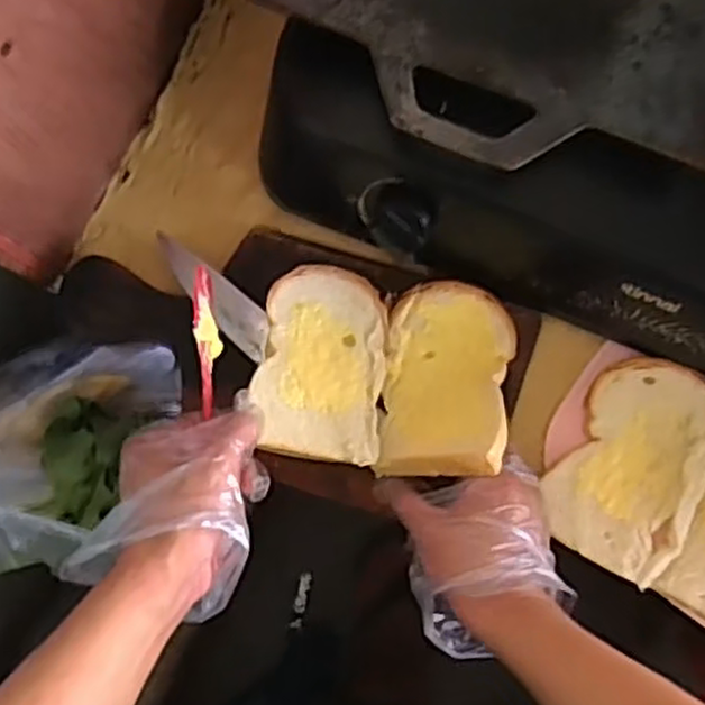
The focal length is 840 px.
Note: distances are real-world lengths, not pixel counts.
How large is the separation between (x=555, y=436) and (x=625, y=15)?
28.9cm

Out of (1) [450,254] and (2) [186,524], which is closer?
(2) [186,524]

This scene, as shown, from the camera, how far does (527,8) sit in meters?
0.496

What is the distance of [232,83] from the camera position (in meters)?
0.667

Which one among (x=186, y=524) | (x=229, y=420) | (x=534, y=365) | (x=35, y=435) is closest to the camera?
(x=186, y=524)

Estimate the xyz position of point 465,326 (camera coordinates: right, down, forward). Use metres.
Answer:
(0.080, -0.019, 0.601)

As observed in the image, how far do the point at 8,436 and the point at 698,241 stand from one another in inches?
22.53

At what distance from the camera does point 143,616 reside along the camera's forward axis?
17.42 inches

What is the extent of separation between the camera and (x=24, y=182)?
0.537 metres

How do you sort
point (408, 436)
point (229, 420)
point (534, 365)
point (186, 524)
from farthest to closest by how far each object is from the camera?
point (534, 365) > point (408, 436) > point (229, 420) > point (186, 524)

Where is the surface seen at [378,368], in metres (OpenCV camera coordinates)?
(0.018, 0.012, 0.592)

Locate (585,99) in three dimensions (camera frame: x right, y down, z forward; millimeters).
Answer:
(134, -146, 494)

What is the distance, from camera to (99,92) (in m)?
0.580

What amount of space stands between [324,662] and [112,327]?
93.8cm

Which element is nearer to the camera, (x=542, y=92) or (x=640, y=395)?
(x=542, y=92)

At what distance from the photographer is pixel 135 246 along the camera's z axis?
0.647m

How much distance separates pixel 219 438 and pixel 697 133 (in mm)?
329

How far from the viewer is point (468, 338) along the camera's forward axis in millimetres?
599

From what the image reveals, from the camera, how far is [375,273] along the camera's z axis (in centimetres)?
62.8

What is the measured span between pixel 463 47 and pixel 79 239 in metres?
0.327

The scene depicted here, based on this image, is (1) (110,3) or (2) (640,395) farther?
(2) (640,395)

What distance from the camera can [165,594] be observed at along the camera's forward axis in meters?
0.454

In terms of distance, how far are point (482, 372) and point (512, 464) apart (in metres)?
0.071
